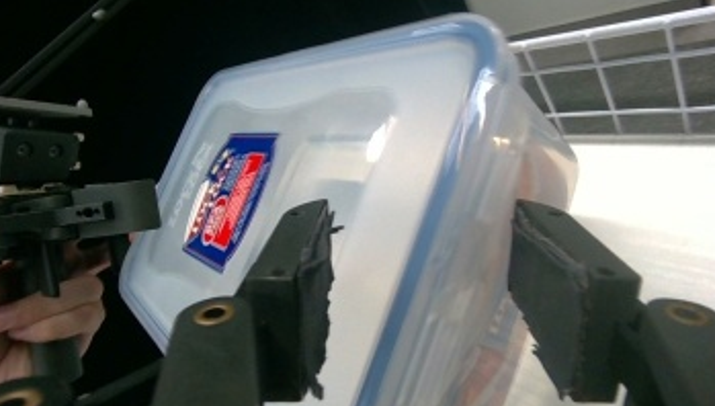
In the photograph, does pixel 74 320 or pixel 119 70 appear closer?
pixel 74 320

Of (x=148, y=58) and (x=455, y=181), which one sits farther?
(x=148, y=58)

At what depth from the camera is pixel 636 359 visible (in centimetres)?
6.2

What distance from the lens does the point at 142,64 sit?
0.934 meters

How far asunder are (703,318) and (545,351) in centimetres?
2.6

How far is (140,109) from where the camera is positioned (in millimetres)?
965

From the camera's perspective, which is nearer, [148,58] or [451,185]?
[451,185]

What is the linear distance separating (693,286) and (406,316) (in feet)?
0.992

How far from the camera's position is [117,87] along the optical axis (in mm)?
931

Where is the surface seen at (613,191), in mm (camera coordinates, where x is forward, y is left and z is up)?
(371, -221, 10)

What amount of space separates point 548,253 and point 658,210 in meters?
0.329

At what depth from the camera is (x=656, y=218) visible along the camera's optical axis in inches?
13.19

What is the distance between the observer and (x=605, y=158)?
394mm

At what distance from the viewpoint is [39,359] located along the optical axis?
0.281 meters

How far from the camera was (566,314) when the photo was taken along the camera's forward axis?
0.073 m

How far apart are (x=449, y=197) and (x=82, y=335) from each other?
0.300m

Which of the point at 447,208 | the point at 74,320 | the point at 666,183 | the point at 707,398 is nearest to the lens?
the point at 707,398

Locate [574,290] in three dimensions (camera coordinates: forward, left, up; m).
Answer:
(0.070, -0.035, -0.014)

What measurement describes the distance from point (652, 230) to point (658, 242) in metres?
0.012

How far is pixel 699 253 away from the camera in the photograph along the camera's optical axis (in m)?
0.301

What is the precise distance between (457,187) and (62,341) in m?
0.298

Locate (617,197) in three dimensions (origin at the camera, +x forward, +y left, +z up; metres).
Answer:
(0.365, -0.222, 0.004)

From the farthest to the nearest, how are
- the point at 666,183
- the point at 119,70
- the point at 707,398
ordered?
the point at 119,70, the point at 666,183, the point at 707,398
